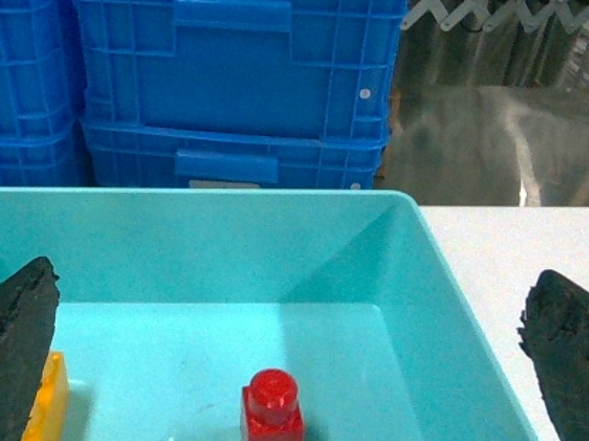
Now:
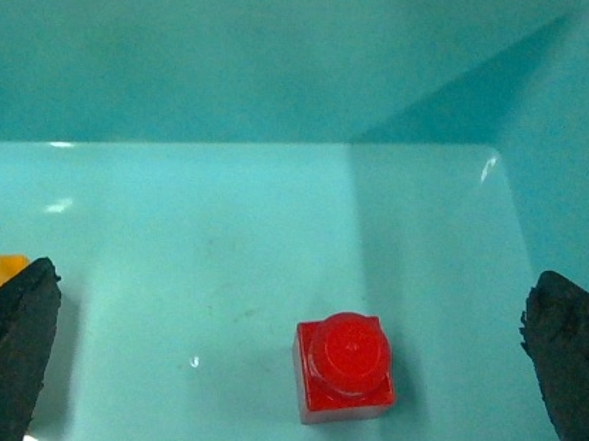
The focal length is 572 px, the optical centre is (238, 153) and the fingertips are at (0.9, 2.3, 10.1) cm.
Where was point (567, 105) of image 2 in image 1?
[403, 273]
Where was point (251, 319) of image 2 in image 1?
[211, 410]
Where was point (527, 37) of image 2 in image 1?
[372, 224]
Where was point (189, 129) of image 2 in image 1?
[169, 290]
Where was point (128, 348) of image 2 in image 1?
[123, 432]
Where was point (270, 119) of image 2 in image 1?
[224, 282]
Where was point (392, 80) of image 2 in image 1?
[300, 253]
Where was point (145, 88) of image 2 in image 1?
[141, 257]
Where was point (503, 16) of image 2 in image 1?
[357, 209]
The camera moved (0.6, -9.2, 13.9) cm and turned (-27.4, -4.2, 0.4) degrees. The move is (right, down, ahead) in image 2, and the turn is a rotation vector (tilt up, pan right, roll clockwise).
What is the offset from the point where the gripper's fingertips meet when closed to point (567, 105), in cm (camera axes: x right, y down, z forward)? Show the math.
Same point in image 1: (403, 273)
Lens distortion: small
Without the rotation = (403, 273) rotated by (27.4, 4.2, -0.4) degrees = (453, -8)
Parallax in x = 453 - 567 = -114 px
Pixels from centre = 453 - 238 = 215 px
Depth = (focal length * move right - pixels from centre * move ahead) / parallax = (572 * 0.6 - 215 * 13.9) / (-114) = (343.2 - 2988.5) / (-114) = -2645.3 / (-114) = 23.2 cm
Right of the camera = (x - centre x) * depth / focal length = (567 - 238) * 23.2 / 572 = 13.3 cm
Down from the camera = (y - centre y) * depth / focal length = (105 - 153) * 23.2 / 572 = -1.9 cm
From the fingertips = (right, down, depth) - fingertips = (13.3, -1.9, 23.2) - (0.9, 2.3, 10.1) = (12.4, -4.2, 13.1) cm
Between the fingers? no
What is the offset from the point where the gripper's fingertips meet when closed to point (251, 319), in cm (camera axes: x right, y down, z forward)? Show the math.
Same point in image 1: (211, 410)
Lens distortion: small
Without the rotation = (211, 410) rotated by (27.4, 4.2, -0.4) degrees = (255, 121)
Parallax in y = 121 - 319 = -198 px
Pixels from centre = 121 - 153 = -32 px
Depth = (focal length * move down - pixels from centre * move ahead) / parallax = (572 * (-9.2) - (-32) * 13.9) / (-198) = (-5262.4 - (-444.8)) / (-198) = -4817.6 / (-198) = 24.3 cm
Right of the camera = (x - centre x) * depth / focal length = (251 - 238) * 24.3 / 572 = 0.6 cm
Down from the camera = (y - centre y) * depth / focal length = (319 - 153) * 24.3 / 572 = 7.1 cm
From the fingertips = (right, down, depth) - fingertips = (0.6, 7.1, 24.3) - (0.9, 2.3, 10.1) = (-0.3, 4.8, 14.2) cm
Between the fingers? no
